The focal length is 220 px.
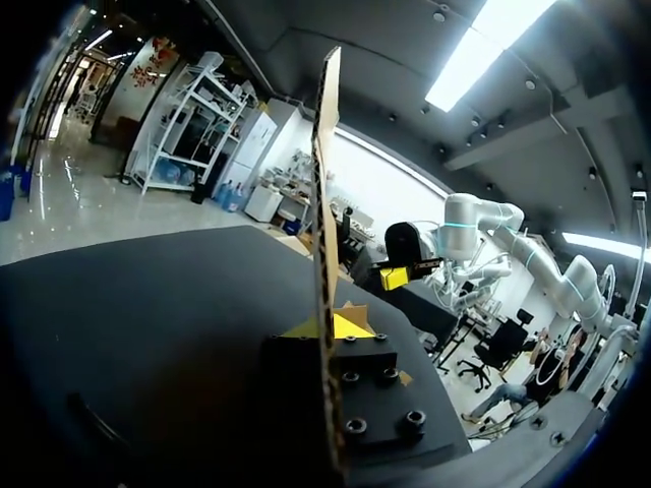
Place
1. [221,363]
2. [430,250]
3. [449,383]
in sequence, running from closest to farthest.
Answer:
[221,363] → [430,250] → [449,383]

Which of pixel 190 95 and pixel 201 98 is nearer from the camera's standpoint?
pixel 190 95

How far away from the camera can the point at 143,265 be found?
239mm

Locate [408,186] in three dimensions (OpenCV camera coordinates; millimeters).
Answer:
(1971, -1268, 4882)

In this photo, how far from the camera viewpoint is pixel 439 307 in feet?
4.018

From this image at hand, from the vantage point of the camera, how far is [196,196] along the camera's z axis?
9.377 ft

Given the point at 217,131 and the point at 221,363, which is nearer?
the point at 221,363

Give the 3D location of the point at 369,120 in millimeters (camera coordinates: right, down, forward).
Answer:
(954, -2671, 4278)

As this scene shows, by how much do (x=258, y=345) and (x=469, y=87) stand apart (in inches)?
84.82

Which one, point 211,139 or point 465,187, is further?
point 465,187

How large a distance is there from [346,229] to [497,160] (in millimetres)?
3364

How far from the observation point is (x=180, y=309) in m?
0.225

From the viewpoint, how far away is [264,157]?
434.5 centimetres

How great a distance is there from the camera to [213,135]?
3.035 metres

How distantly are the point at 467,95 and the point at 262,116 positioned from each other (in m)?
3.518

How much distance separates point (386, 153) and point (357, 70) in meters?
2.062

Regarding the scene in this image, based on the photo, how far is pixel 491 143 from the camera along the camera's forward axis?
2.208 m

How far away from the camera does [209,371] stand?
6.75 inches

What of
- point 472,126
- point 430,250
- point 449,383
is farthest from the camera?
point 472,126

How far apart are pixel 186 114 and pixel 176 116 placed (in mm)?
183

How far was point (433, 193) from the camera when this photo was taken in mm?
4850

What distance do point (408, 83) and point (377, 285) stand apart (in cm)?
331.5

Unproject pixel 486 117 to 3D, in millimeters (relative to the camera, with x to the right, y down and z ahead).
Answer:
(2393, -1823, 2175)
